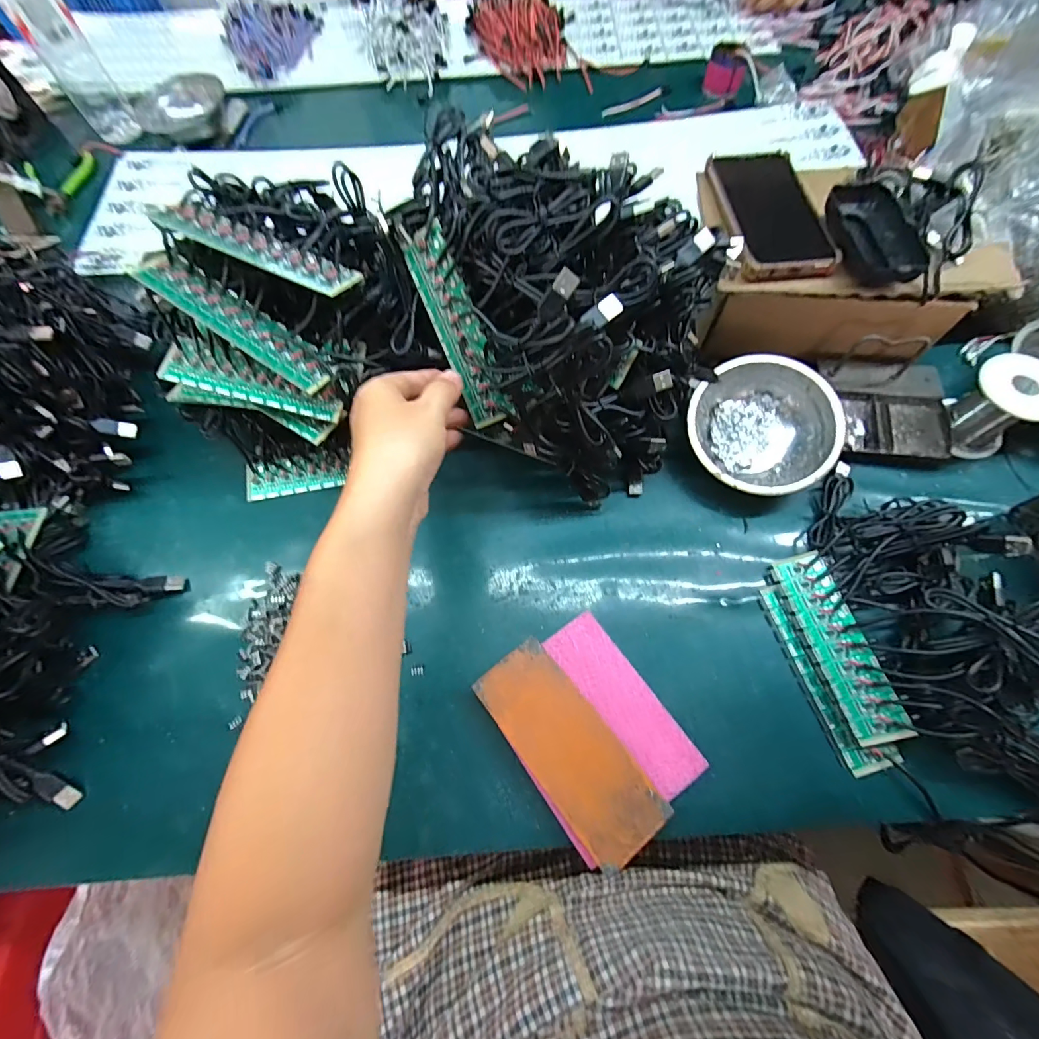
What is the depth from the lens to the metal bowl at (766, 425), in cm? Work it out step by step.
Edges: (686, 427), (846, 427)
Real size across the line of sight ≈ 14.6 cm
Size in the image = 846 - 686 = 160 px
Focal length ≈ 450 px
Distance = focal length × real size / size in the image = 450 × 14.6 / 160 = 41.1 cm
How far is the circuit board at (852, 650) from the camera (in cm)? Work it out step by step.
Edges: (791, 557), (890, 743)
Real size across the line of sight ≈ 16.4 cm
Size in the image = √((890 - 791)² + (743 - 557)²) = 211 px
Distance = focal length × real size / size in the image = 450 × 16.4 / 211 = 35.0 cm
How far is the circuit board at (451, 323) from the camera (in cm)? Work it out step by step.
Edges: (417, 231), (498, 422)
Real size across the line of sight ≈ 15.7 cm
Size in the image = √((498 - 417)² + (422 - 231)²) = 207 px
Distance = focal length × real size / size in the image = 450 × 15.7 / 207 = 34.1 cm
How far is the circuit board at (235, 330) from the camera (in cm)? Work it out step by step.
Edges: (145, 260), (328, 384)
Real size across the line of sight ≈ 16.1 cm
Size in the image = √((328 - 145)² + (384 - 260)²) = 221 px
Distance = focal length × real size / size in the image = 450 × 16.1 / 221 = 32.8 cm
